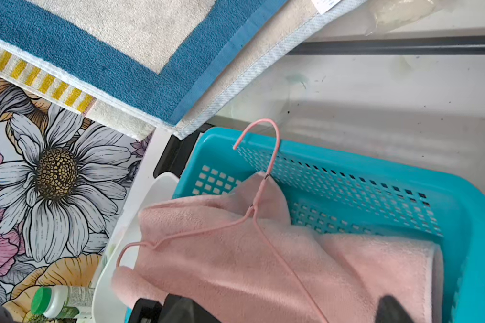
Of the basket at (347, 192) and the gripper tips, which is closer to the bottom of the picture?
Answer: The gripper tips are nearer the bottom of the picture than the basket at (347, 192).
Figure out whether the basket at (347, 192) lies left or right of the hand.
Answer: Right.
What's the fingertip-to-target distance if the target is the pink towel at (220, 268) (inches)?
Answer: About 11.4 in.
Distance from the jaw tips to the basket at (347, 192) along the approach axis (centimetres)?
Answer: Close to 21.0 cm.
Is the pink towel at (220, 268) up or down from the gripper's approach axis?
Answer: Go down.
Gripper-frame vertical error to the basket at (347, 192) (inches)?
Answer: It's 4.7 in down in the gripper's frame.
